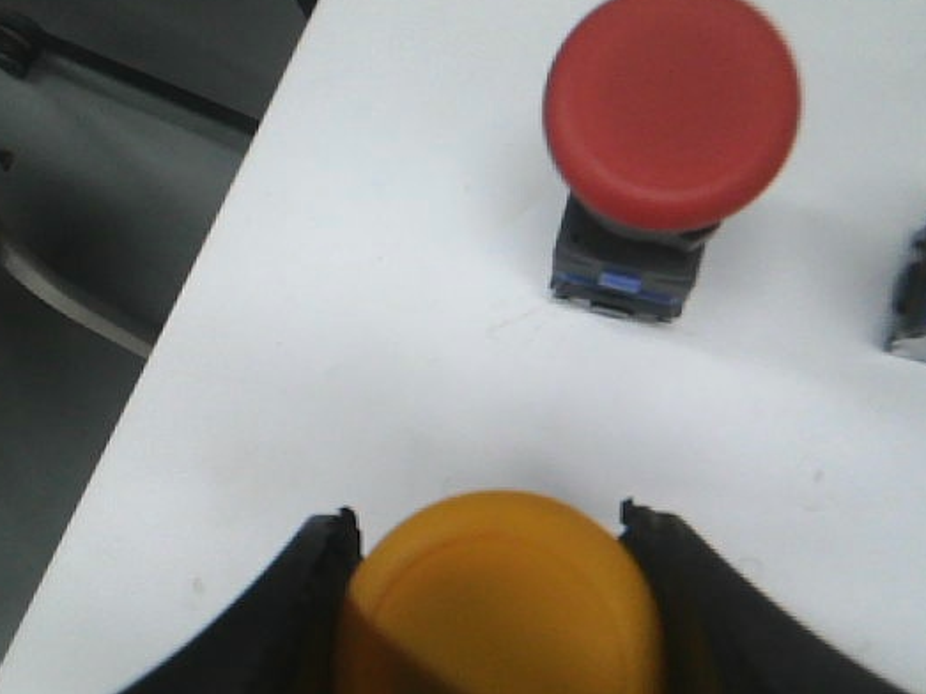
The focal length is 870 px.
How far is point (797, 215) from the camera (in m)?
0.20
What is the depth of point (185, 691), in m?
0.08
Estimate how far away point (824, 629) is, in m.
0.19
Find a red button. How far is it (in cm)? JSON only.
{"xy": [671, 98], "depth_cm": 13.1}
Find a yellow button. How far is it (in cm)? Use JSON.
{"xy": [498, 641], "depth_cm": 10.1}
